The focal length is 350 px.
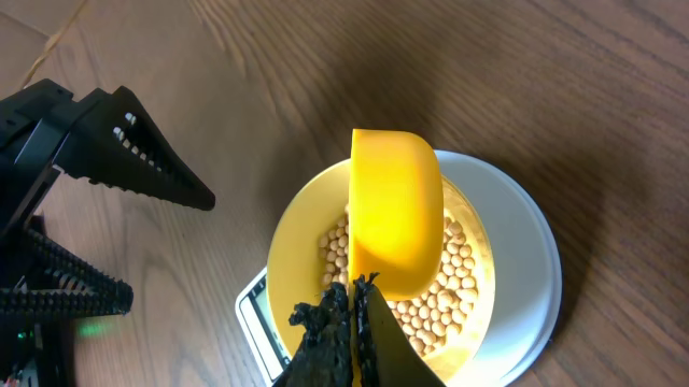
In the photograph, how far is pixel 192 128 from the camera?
0.401 m

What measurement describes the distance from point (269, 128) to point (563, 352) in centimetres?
28.7

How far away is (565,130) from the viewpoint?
21.9 centimetres

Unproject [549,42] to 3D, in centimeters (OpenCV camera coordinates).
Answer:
(14.2, -10.2, 23.7)

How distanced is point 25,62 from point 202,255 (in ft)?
2.236

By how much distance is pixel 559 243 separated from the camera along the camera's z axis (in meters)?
0.205

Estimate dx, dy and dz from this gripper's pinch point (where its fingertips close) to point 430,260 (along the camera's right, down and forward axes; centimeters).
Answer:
(2.9, -1.2, 2.0)

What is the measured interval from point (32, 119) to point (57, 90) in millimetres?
35

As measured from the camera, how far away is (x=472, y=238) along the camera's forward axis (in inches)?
6.22

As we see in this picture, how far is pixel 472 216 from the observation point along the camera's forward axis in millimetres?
149

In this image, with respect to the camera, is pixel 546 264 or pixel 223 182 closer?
pixel 546 264

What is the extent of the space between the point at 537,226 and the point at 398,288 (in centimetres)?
10.6

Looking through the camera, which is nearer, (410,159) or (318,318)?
(318,318)

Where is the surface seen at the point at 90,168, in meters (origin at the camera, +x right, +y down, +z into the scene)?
(-0.108, -0.010, 0.149)

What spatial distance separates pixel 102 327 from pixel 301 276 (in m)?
0.322

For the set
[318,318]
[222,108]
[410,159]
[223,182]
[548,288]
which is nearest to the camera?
[318,318]

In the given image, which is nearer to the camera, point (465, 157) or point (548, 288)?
point (548, 288)

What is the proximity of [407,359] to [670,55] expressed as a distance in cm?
25.4

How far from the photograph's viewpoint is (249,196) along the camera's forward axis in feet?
1.088

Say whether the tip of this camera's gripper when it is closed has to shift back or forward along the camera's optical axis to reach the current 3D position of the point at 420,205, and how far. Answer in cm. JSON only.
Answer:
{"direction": "forward", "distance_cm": 2.1}

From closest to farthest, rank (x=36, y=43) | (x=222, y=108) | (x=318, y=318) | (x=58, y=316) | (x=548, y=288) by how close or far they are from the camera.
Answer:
(x=318, y=318), (x=548, y=288), (x=58, y=316), (x=222, y=108), (x=36, y=43)

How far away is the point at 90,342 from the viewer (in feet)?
1.281

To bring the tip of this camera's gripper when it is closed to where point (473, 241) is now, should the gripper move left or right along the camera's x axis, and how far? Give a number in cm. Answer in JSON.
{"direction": "right", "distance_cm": 5.9}

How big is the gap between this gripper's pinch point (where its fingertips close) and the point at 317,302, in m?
0.115

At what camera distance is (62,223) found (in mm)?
490

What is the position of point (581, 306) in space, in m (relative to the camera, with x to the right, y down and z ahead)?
(0.133, 0.064, 0.192)

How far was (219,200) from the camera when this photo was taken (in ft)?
1.147
